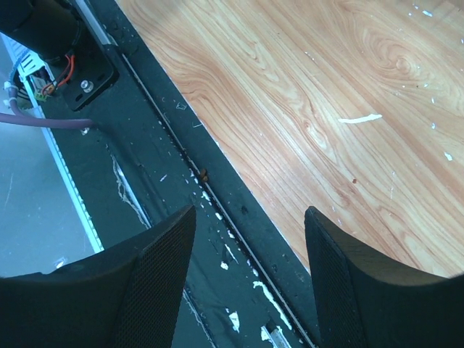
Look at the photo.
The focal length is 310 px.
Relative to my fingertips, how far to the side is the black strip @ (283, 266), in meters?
0.023 meters right
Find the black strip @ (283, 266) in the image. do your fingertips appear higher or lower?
higher
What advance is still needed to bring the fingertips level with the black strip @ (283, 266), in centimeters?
2.3 centimeters
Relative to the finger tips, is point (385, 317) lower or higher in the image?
lower
